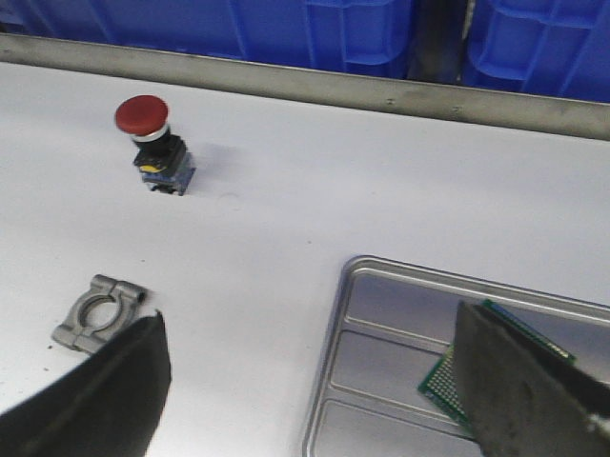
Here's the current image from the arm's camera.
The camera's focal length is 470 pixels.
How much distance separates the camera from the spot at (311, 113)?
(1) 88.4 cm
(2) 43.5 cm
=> (2)
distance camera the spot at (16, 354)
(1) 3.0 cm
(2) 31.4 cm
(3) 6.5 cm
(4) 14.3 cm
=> (2)
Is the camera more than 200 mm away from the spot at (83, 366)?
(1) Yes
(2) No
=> (2)
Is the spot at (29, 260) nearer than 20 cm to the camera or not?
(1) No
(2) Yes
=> (1)
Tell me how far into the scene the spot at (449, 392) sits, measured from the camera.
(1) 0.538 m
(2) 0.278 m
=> (2)
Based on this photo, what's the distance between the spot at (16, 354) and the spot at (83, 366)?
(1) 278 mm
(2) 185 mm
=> (1)
